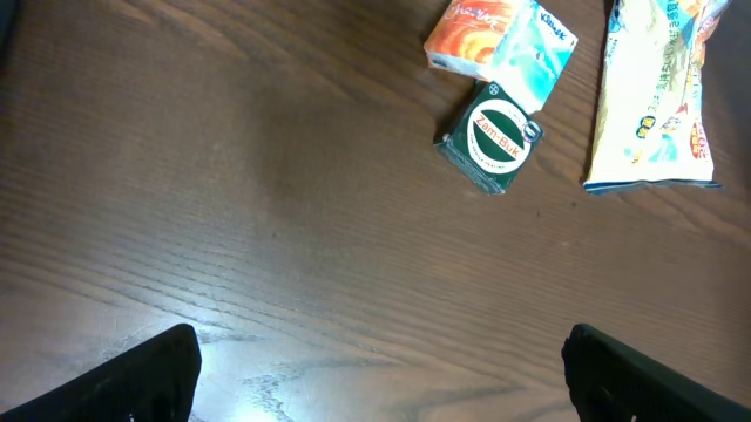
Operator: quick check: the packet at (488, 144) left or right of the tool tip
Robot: Right for the packet at (488, 144).
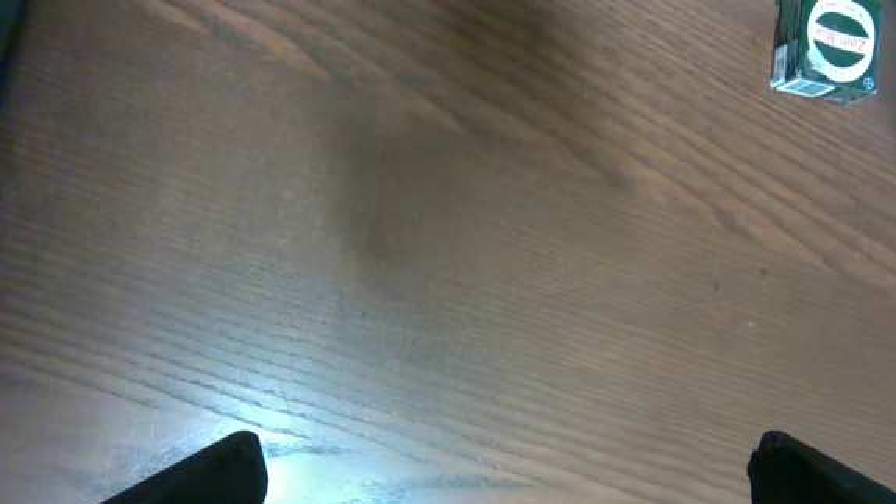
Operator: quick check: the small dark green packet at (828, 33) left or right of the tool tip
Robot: Right for the small dark green packet at (828, 33).
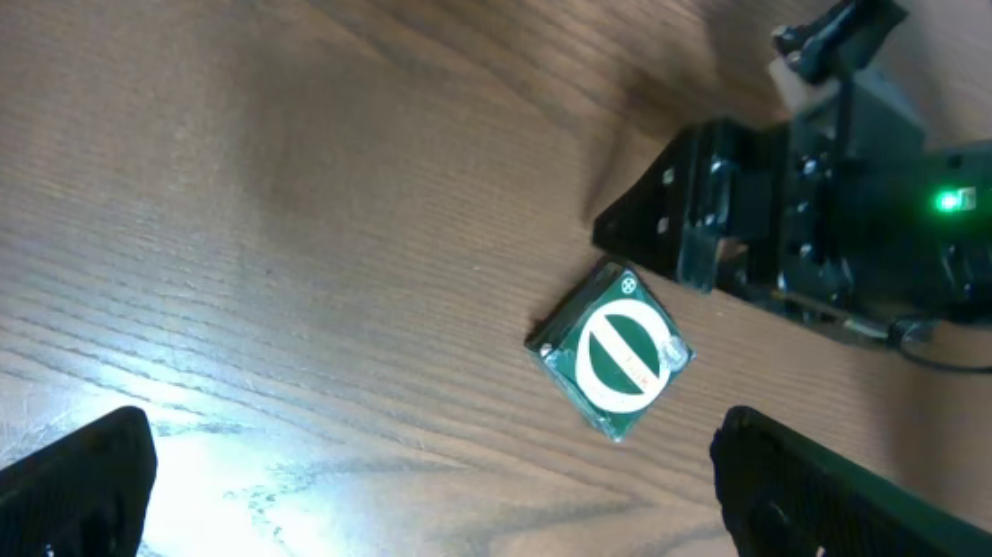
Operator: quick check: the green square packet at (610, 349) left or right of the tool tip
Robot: Right for the green square packet at (610, 349).
